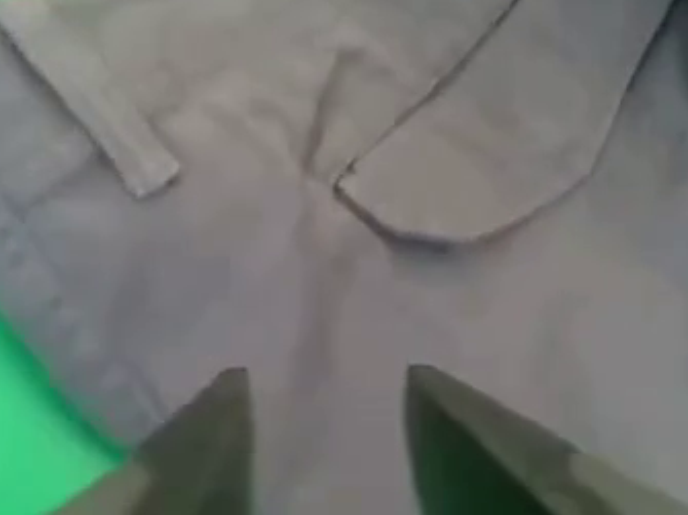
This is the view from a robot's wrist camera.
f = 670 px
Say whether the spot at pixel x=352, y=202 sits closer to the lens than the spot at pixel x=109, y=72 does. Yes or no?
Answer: no
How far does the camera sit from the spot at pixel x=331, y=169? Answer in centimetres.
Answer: 19.6
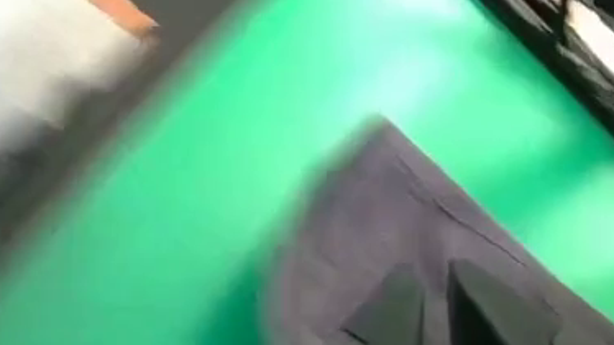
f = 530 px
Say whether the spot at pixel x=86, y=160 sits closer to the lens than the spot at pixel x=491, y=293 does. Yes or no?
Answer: no
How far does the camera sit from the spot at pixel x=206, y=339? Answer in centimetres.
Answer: 22.0
